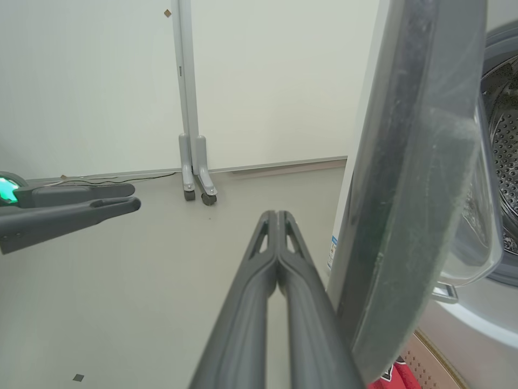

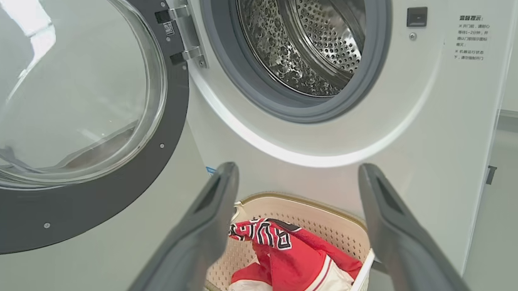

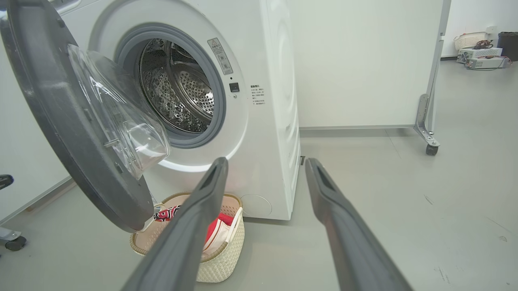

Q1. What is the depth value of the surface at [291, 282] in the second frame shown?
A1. 0.445 meters

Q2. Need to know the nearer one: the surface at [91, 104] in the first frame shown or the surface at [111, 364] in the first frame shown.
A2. the surface at [111, 364] in the first frame shown

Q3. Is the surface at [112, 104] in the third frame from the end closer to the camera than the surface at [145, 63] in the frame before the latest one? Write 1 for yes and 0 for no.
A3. 0

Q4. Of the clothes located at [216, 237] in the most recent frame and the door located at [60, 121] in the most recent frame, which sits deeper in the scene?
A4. the clothes

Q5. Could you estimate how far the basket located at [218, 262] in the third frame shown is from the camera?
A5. 0.440 meters

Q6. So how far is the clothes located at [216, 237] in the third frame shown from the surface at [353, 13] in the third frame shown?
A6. 0.908 meters

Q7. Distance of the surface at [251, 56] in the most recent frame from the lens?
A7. 0.384 meters

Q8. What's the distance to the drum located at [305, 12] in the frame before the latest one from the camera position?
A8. 0.628 meters

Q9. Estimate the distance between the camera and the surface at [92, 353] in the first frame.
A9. 0.518 meters

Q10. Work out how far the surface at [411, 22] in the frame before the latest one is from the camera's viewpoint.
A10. 0.316 meters

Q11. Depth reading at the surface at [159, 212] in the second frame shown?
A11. 0.847 meters

